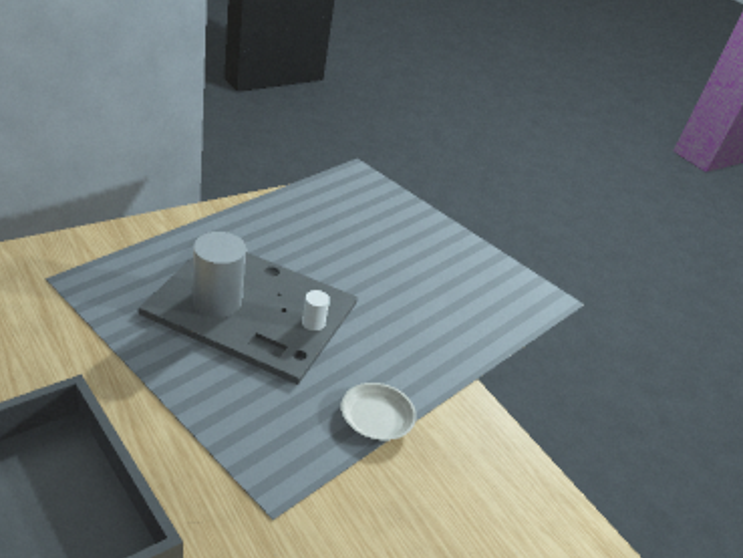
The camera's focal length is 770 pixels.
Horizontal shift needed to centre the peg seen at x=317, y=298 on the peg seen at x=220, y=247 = 4 inches
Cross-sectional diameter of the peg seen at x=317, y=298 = 1 inch
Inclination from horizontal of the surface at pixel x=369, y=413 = 0°
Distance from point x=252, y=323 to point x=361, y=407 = 5 inches
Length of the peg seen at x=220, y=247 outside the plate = 3 inches
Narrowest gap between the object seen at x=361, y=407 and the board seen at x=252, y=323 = 2 inches
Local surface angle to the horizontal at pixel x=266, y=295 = 0°
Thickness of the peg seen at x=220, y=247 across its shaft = 2 inches
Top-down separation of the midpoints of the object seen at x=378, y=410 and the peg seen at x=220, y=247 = 8 inches
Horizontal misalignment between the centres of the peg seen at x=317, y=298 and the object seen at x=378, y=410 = 5 inches
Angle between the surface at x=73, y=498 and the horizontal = 0°
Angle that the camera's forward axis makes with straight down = 52°
